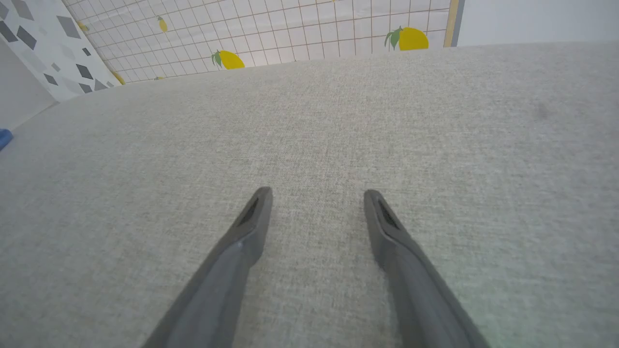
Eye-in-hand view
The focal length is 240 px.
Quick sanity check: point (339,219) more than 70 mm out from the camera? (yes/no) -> Yes.
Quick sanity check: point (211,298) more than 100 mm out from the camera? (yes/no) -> No.
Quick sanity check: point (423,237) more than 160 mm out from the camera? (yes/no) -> No.
